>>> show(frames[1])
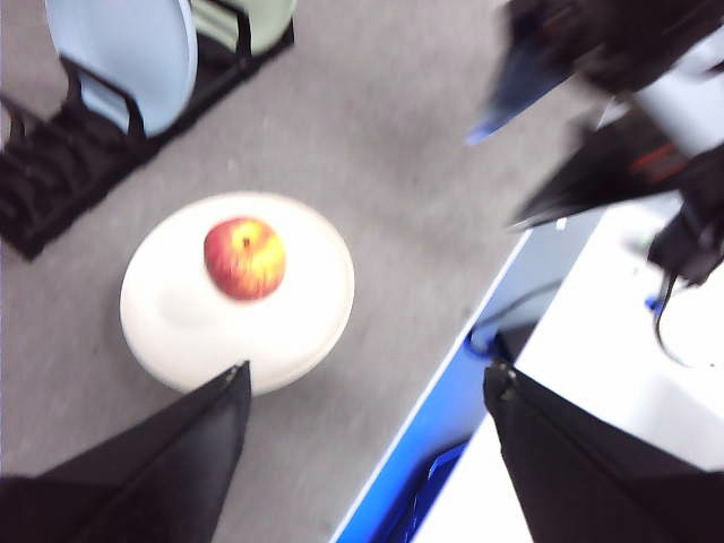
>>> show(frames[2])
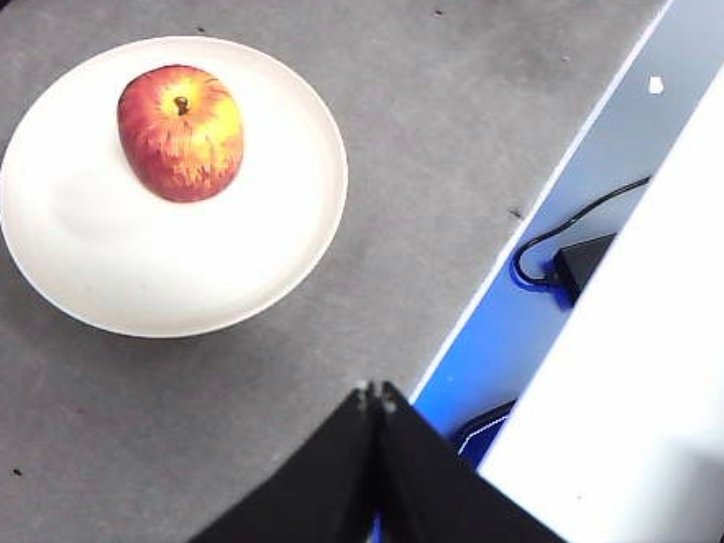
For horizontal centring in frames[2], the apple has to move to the right.
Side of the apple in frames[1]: left.
